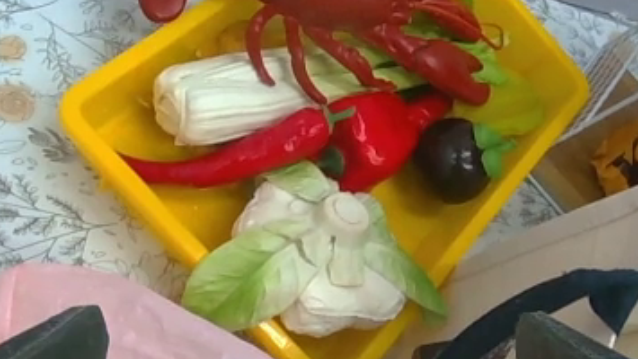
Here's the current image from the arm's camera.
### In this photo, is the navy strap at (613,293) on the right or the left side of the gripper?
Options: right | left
right

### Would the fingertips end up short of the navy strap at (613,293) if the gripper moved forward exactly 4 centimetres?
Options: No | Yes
Yes

